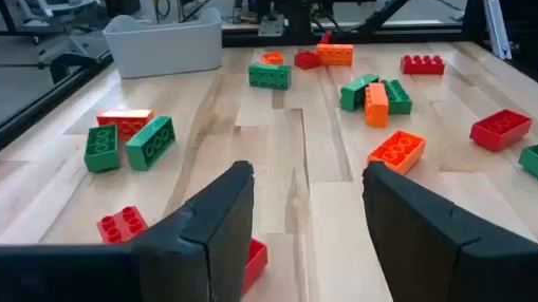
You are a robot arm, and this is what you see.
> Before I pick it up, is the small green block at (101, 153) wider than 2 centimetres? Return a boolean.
true
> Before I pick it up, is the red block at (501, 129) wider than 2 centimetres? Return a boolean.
true
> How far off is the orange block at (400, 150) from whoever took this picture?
About 34.0 centimetres from the camera.
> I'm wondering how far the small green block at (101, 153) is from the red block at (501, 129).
Close to 42.2 centimetres.
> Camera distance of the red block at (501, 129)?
36.5 centimetres, roughly.
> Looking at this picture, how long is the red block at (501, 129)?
It's about 6.6 centimetres long.
